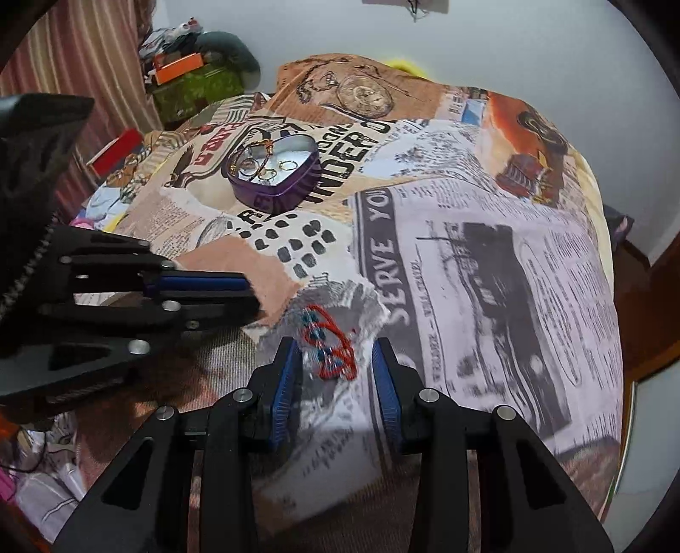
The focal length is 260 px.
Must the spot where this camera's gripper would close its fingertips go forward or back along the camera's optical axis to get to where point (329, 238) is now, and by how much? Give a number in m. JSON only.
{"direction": "forward", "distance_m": 0.040}

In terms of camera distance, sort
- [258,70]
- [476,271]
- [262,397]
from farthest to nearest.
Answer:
[258,70]
[476,271]
[262,397]

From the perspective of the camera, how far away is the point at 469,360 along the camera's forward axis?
12.3 cm

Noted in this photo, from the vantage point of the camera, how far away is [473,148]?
30.4 centimetres

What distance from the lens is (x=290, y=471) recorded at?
0.08m

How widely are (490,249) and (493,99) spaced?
0.62 metres

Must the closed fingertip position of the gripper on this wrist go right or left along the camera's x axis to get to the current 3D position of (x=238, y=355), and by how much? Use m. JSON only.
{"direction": "left", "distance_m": 0.047}

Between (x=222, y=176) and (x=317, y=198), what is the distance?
5.47 inches

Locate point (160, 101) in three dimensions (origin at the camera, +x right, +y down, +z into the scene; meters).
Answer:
(-1.104, -1.153, 1.110)

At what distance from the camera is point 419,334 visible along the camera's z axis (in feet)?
0.42

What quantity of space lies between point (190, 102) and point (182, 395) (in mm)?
1664

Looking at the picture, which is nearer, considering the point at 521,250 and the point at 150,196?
the point at 521,250

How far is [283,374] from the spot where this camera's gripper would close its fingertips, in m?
0.04

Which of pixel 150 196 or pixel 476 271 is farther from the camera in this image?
pixel 150 196

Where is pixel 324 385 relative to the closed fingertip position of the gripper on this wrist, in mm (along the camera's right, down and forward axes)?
(-4, 10, -19)

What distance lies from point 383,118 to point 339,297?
0.48 metres

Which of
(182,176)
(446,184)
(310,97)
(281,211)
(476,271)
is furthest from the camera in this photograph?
(310,97)

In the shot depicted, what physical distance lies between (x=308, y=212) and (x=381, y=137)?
19.7cm

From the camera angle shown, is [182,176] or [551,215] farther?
[182,176]

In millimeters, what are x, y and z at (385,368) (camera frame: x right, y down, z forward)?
(21, 33, 96)

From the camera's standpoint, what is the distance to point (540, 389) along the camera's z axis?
11.4cm

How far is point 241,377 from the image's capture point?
0.361 feet

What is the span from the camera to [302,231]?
174 millimetres

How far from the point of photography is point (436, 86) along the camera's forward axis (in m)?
0.55

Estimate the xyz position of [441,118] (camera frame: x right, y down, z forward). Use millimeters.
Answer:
(250, -372, 478)

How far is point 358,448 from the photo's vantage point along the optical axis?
3.42 inches

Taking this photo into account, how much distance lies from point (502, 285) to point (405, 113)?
0.49m
